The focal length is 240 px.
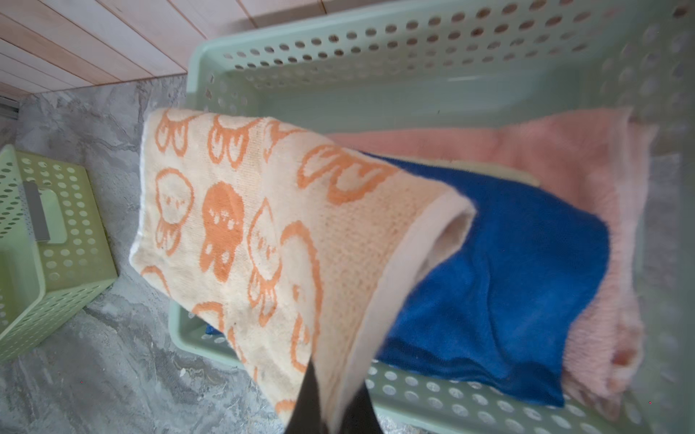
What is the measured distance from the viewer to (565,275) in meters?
0.13

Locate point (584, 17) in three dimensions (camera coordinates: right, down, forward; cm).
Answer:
(15.9, -11.6, 15.4)

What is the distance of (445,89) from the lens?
0.22m

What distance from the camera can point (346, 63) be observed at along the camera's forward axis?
0.22 meters

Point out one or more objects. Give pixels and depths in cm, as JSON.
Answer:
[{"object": "orange towel", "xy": [244, 232], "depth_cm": 16.4}]

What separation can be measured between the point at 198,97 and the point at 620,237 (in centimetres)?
31.5

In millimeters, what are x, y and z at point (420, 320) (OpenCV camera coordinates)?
(62, 72, 173)

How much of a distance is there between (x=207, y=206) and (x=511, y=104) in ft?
0.84

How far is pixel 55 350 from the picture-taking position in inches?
15.94

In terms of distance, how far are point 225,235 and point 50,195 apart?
1.117 feet

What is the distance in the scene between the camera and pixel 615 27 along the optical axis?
0.15m

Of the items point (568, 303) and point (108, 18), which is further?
point (108, 18)

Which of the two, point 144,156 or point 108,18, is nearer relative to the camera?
point 144,156

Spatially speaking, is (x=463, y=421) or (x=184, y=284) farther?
(x=184, y=284)

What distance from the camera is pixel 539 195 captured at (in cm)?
14.2

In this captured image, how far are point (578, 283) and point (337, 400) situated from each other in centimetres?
14.3

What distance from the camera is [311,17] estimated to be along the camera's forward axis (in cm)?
23.0

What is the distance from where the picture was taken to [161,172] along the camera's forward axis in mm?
194
